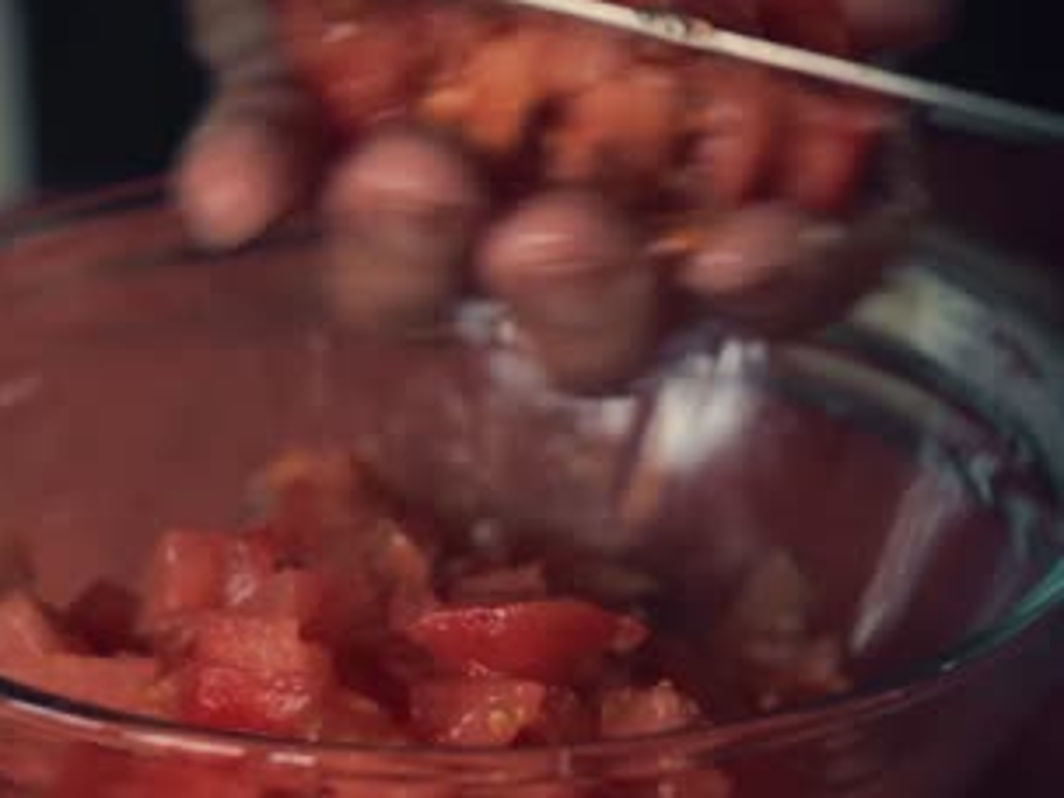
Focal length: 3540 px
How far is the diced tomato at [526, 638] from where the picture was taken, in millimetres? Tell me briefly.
In this image, the depth of the diced tomato at [526, 638] is roughly 452 mm.
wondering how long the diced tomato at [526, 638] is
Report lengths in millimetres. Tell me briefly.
The real-world length of the diced tomato at [526, 638] comes to approximately 30 mm.
